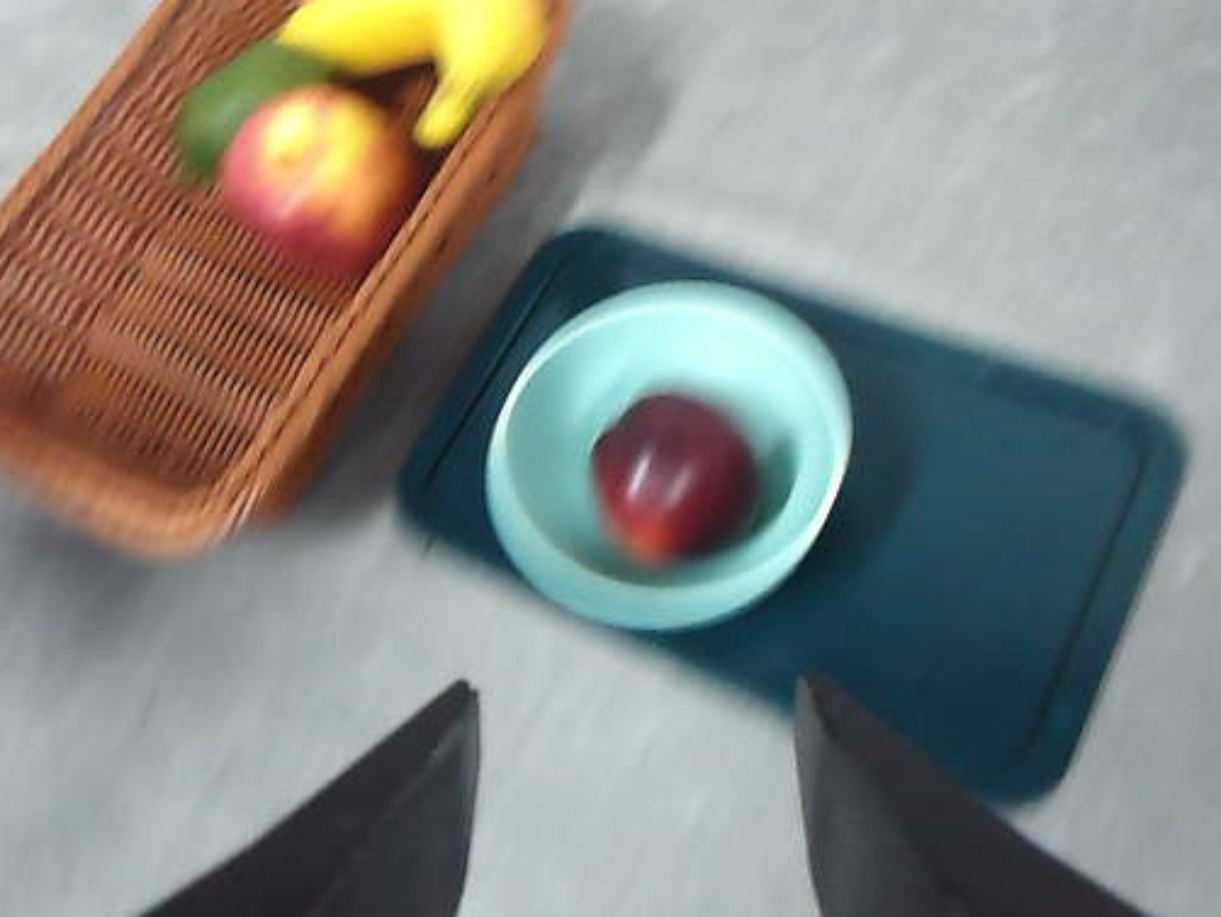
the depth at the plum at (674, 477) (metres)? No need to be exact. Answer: 0.36 m
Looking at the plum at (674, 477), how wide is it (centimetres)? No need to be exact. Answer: 5 cm
